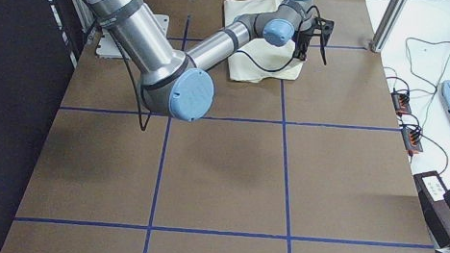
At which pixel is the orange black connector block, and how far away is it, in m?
(401, 101), 1.375 m
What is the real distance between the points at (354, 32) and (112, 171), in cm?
112.9
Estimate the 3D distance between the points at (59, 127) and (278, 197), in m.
0.771
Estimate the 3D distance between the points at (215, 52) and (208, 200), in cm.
43.4
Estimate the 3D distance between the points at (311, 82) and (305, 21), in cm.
33.2
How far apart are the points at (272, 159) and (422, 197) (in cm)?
47.5
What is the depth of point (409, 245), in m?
0.985
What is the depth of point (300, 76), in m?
1.354
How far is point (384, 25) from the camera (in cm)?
133.6
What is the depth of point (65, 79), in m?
1.376
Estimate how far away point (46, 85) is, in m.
1.272
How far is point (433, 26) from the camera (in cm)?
169.4
